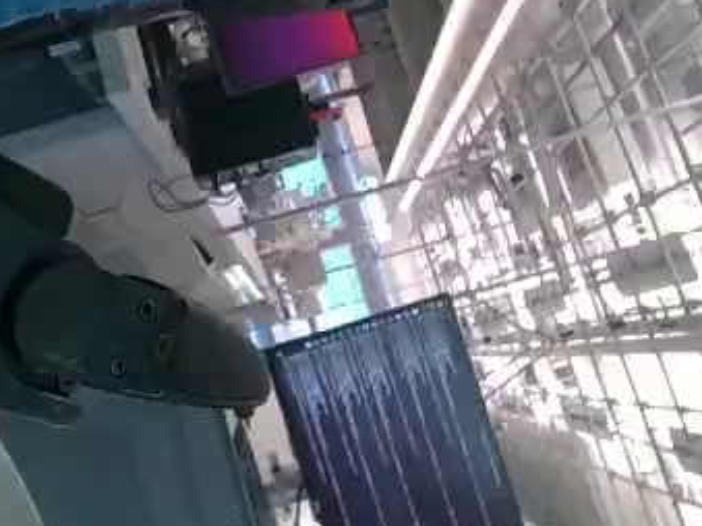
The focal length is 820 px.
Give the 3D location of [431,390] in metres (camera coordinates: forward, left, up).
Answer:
(1.609, -0.148, -0.238)

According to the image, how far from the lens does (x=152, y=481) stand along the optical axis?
4.128 feet

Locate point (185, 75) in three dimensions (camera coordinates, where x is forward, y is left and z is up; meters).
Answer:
(2.214, 0.465, 0.526)

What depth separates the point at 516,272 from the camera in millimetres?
5602

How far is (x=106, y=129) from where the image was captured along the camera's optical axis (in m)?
1.998

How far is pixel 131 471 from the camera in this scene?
4.168ft

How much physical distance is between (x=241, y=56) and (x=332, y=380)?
91.8cm

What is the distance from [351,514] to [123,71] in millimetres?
1158

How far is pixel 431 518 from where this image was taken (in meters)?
1.614

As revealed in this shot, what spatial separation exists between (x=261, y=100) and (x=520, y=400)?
13.454 ft

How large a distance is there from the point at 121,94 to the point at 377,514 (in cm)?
113.4

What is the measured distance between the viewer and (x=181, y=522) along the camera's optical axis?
1.239 metres

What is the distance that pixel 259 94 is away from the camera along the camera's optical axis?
7.228ft

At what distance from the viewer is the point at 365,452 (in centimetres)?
159.7

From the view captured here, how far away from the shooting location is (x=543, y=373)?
5812 mm

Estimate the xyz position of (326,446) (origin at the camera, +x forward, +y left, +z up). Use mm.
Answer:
(1586, 52, -344)
